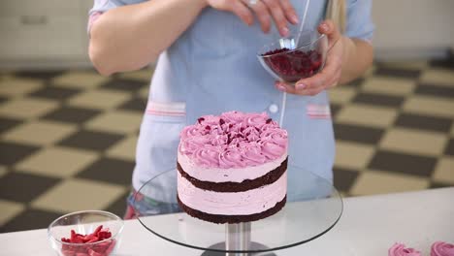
Before I go further, how long is the glass bowl with red berries at (295, 55) (metres)? A rough figure will do.
Answer: About 0.1 metres
Check whether the width of the layered cake is under 0.07 metres. Yes or no?
Answer: No
Between the glass bowl with red berries at (295, 55) and the pink cream filling at (232, 198), what's the distance (metres)? A rough figure will do.
Answer: About 0.3 metres
